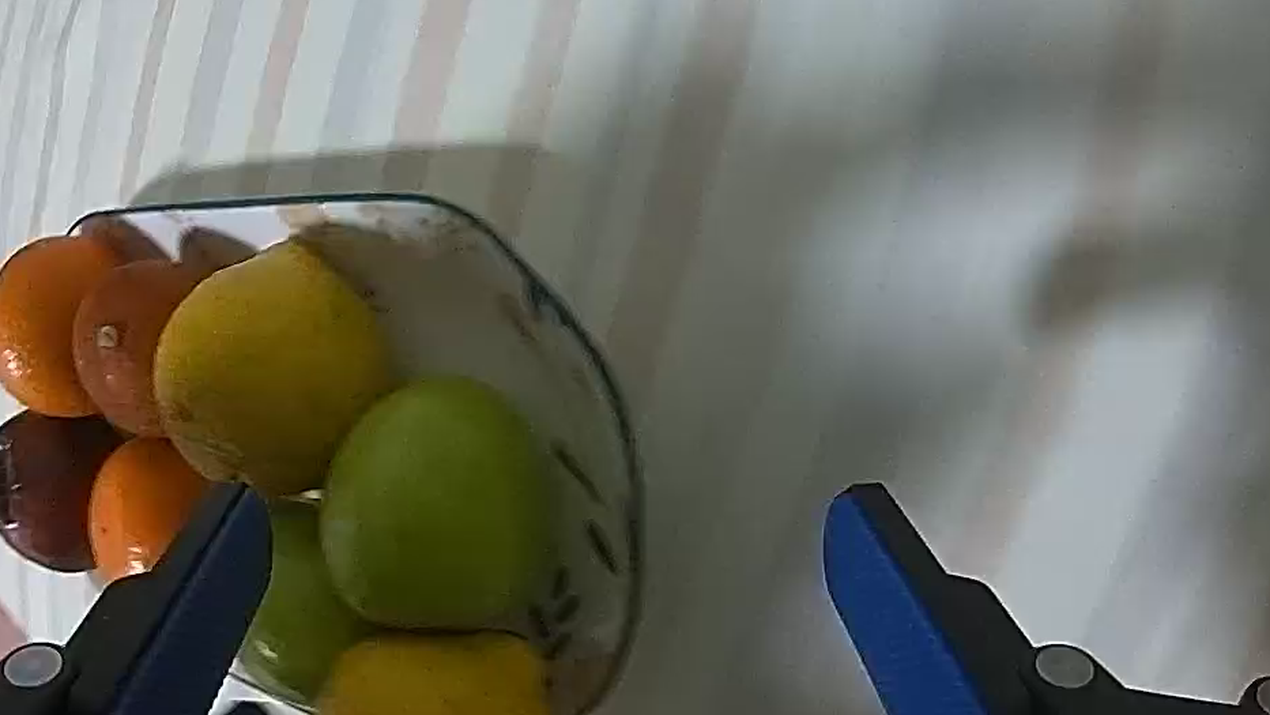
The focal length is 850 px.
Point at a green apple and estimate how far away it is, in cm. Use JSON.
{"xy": [440, 484], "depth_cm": 17.1}
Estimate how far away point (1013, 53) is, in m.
0.159
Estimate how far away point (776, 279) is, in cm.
18.8
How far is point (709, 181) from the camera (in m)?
0.196
